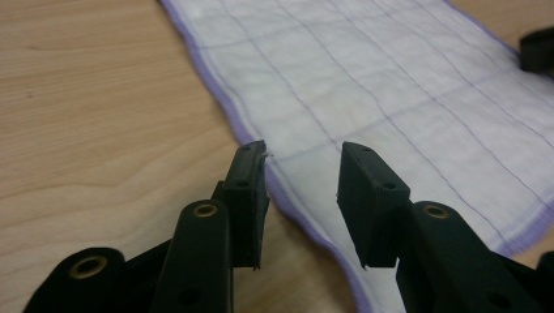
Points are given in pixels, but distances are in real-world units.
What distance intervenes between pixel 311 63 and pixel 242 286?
0.153 meters

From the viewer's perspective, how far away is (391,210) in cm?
7.3

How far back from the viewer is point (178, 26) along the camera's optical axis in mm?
201

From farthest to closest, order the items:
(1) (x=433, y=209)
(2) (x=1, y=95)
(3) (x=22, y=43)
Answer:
1. (3) (x=22, y=43)
2. (2) (x=1, y=95)
3. (1) (x=433, y=209)

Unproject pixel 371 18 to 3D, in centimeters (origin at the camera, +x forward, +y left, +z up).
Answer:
(24.8, -8.3, 12.2)

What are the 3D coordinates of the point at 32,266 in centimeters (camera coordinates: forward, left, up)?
(11.0, 9.5, -4.3)

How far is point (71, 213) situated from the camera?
4.81 inches

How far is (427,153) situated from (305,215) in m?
0.091

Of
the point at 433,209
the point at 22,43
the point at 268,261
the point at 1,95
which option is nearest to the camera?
the point at 433,209

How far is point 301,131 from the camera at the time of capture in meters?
0.166

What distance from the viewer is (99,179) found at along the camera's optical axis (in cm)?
13.2

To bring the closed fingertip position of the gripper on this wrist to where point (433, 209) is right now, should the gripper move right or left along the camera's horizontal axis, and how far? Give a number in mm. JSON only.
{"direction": "right", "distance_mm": 29}

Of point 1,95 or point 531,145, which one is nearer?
point 1,95

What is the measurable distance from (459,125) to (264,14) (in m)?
0.166

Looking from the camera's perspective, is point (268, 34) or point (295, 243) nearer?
point (295, 243)

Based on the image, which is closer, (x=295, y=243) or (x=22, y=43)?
(x=295, y=243)

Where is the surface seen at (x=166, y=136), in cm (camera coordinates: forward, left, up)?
(15.1, 5.9, 1.1)

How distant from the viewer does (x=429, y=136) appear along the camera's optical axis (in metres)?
0.180

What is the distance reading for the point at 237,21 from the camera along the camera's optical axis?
0.216 meters

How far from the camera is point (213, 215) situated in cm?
6.9

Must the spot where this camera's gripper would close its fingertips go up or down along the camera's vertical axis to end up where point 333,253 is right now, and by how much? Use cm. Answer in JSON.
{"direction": "down", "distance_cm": 3.7}

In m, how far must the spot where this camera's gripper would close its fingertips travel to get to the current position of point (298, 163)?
0.041

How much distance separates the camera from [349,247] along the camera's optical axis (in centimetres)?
13.3

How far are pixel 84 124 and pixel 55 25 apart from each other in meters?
0.089

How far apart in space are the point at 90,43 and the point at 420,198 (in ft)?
0.721

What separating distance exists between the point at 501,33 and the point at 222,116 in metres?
0.286

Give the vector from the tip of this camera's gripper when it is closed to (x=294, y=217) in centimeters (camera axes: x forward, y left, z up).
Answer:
(2.3, 0.1, -2.2)
